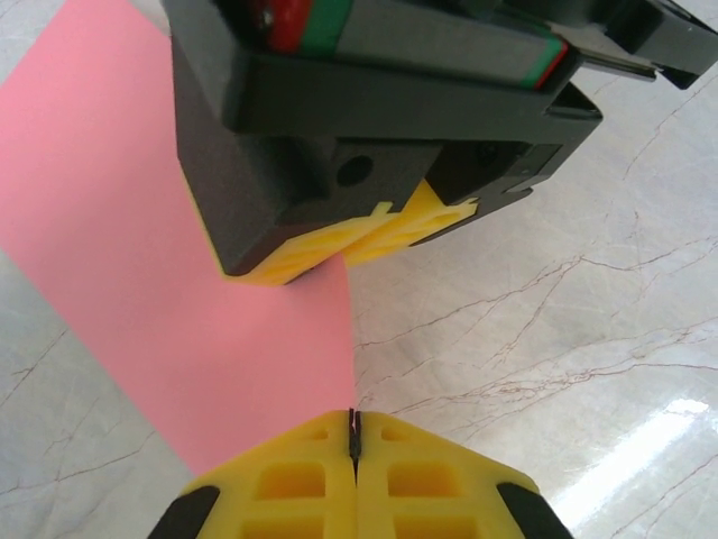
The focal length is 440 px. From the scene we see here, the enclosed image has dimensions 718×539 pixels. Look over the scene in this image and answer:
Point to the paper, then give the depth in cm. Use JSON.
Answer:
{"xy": [168, 246], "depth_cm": 16.1}

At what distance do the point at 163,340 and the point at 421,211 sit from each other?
0.359ft

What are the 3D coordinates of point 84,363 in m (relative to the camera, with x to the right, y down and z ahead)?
(-0.096, 0.033, 0.157)

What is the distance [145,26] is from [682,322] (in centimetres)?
22.6

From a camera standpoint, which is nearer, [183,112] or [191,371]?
[183,112]

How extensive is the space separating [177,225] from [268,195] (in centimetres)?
11.0

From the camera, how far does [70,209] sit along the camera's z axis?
167 mm

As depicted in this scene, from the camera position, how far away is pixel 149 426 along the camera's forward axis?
0.494 ft

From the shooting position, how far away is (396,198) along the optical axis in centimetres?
7.5

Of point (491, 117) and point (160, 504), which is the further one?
point (160, 504)

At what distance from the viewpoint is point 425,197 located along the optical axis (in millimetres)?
91

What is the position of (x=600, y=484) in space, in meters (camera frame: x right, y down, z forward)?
(0.076, 0.066, 0.134)

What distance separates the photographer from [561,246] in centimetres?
14.7

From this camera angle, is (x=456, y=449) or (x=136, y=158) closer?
(x=456, y=449)

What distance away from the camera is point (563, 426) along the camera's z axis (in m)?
0.138

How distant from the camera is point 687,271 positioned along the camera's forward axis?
141mm

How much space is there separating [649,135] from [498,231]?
62mm

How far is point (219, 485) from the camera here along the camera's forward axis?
0.206 feet
